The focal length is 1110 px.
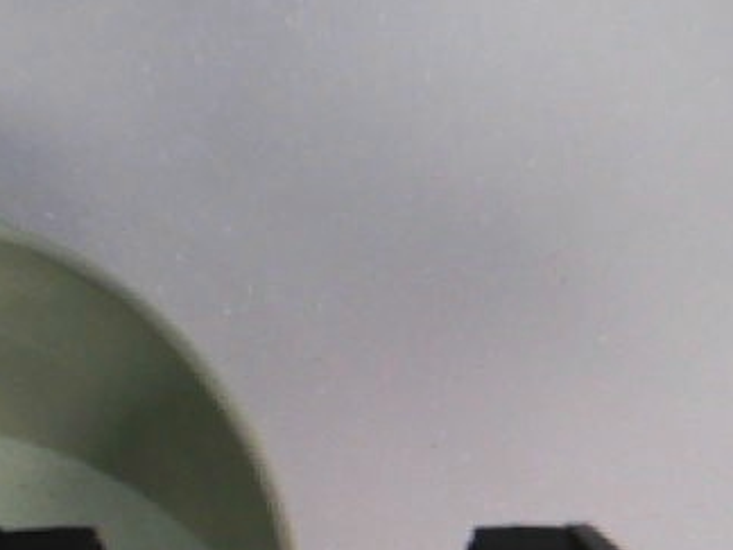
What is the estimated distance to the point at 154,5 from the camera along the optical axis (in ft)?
0.802

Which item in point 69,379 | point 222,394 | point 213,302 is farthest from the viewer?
point 213,302

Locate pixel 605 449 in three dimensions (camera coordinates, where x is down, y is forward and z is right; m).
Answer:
(0.037, 0.241, 0.050)

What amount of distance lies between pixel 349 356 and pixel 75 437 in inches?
2.41

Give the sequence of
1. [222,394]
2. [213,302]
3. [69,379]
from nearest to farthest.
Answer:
1. [222,394]
2. [69,379]
3. [213,302]

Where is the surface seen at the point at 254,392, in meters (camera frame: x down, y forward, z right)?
(0.025, 0.236, -0.024)

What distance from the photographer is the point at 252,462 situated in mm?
173

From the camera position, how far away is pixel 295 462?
0.772 feet

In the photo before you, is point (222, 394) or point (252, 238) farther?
point (252, 238)

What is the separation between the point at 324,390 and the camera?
23.7 cm

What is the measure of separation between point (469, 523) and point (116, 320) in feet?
0.312

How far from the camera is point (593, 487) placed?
0.240 meters

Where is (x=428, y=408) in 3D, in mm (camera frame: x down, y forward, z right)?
(29, 239, 13)

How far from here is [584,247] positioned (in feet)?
0.807

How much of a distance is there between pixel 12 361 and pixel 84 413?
0.054 feet

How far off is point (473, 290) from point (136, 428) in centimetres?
8.2

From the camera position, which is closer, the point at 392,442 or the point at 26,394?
the point at 26,394

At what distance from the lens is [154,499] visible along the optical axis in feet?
0.676

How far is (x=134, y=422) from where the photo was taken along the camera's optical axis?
19.9cm

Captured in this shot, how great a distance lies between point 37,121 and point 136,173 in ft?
0.081

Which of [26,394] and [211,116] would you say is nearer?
[26,394]

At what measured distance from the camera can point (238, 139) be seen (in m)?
0.243

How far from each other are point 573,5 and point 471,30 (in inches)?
0.89
